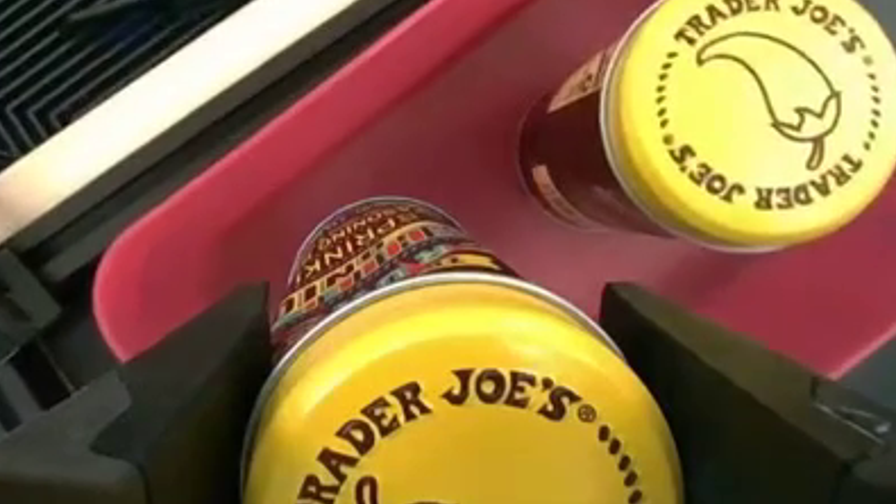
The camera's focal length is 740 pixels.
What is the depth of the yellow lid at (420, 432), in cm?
7.7
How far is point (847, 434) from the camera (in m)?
0.06
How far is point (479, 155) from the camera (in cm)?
23.5
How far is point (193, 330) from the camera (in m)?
0.09
